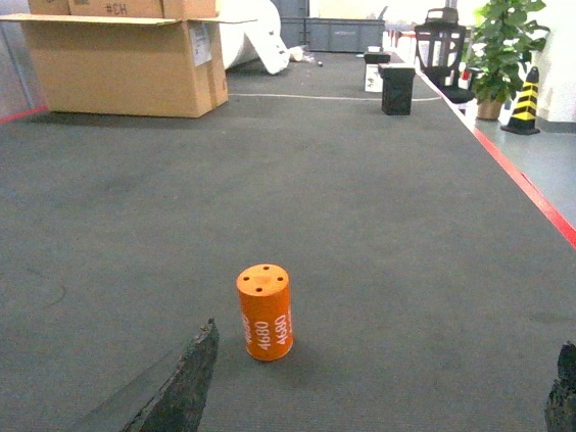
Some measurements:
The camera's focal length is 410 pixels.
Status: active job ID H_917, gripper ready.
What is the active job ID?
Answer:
The active job ID is H_917.
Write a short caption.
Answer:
An orange ribbed cylinder stands alone on a dark grey surface in front of a robot gripper.
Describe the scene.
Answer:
A small orange cylinder with a ribbed lower part stands upright on a wide dark grey surface, with dark gripper tips showing at the lower edge. Cardboard boxes sit at the back left, and a leafy potted plant and a black and yellow cone are at the back right. A red strip runs along the right side of the surface.
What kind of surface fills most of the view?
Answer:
A flat dark grey surface
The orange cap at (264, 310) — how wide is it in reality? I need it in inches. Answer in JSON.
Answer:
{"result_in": 1.6}
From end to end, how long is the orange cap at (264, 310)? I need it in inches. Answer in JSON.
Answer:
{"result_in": 3.6}
